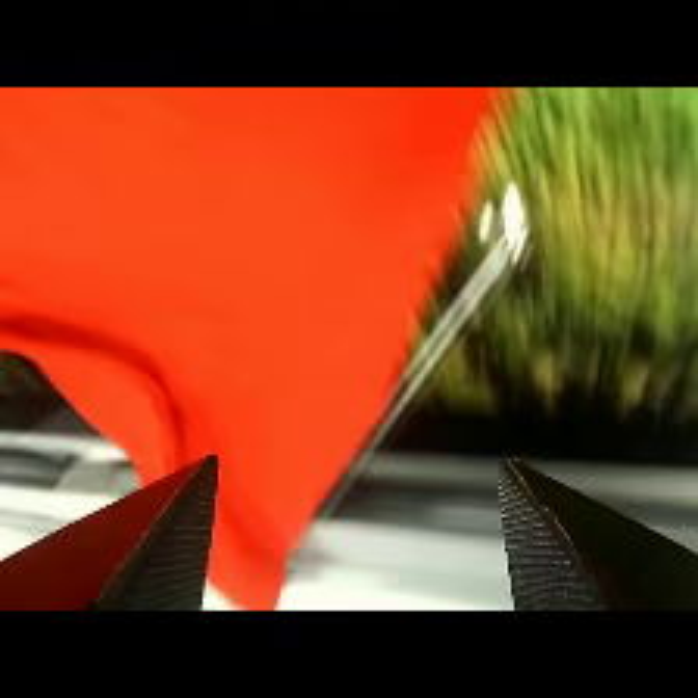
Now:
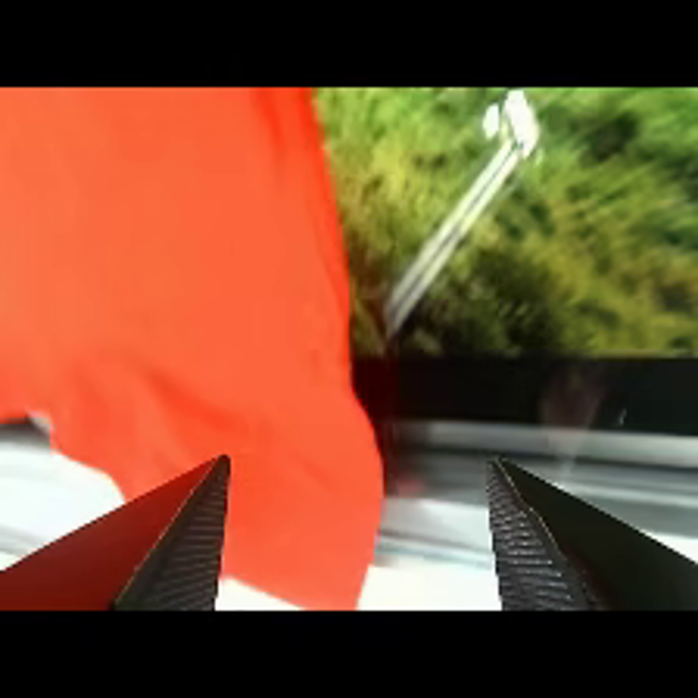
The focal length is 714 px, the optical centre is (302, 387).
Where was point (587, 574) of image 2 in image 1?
on the gripper
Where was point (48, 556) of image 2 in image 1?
on the gripper
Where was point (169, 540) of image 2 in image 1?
on the gripper
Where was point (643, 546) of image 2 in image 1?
on the gripper
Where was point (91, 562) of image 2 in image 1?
on the gripper
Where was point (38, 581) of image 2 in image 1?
on the gripper
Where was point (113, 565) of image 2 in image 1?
on the gripper
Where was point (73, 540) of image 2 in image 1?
on the gripper
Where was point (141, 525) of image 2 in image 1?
on the gripper
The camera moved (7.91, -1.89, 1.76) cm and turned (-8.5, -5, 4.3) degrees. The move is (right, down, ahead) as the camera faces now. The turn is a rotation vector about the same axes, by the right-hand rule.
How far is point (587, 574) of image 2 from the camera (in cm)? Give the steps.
In image 1: it moves with the camera, so can't triangulate
Depth by eye ≈ 12.8 cm
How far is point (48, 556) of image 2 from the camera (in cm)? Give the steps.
In image 1: it moves with the camera, so can't triangulate
Depth by eye ≈ 12.0 cm
